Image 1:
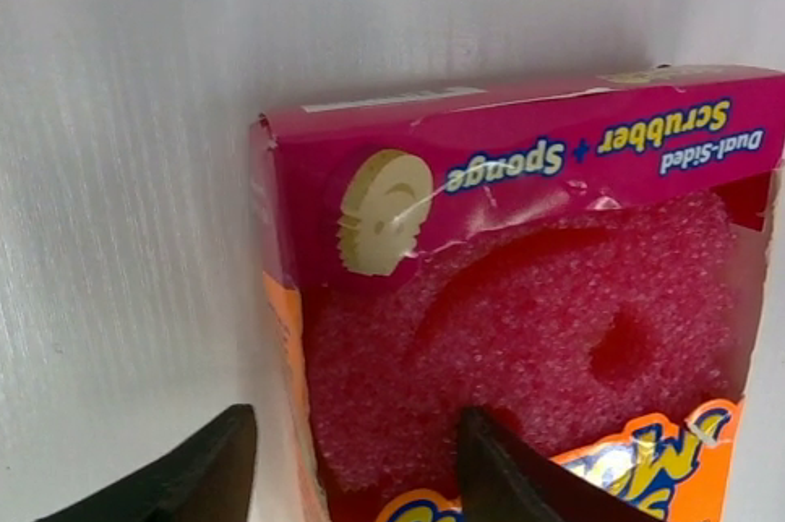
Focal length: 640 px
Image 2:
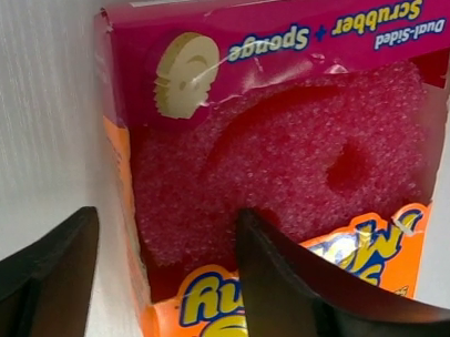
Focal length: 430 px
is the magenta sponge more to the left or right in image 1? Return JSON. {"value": "right"}
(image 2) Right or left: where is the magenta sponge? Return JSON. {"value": "right"}
